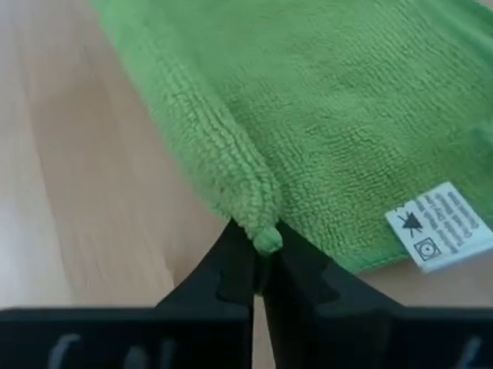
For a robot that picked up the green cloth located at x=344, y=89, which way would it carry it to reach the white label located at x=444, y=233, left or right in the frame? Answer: Right.
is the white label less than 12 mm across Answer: No.
